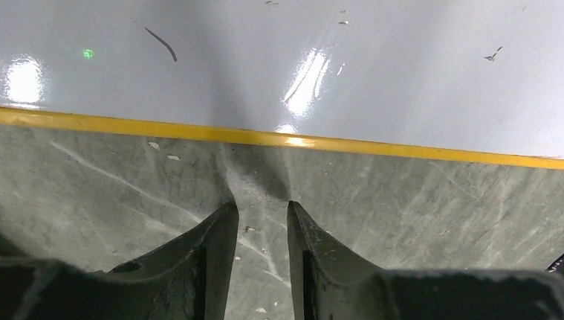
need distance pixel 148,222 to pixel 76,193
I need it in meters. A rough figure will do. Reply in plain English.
The real-world distance between pixel 148,222 and pixel 76,193 is approximately 0.03 m.
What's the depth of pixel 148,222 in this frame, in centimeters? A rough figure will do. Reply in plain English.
Pixel 148,222 sits 14 cm from the camera.
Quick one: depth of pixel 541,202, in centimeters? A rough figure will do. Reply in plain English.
Pixel 541,202 sits 21 cm from the camera.
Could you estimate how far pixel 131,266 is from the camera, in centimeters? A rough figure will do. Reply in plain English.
The z-distance from the camera to pixel 131,266 is 7 cm.
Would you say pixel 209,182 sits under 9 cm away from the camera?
no
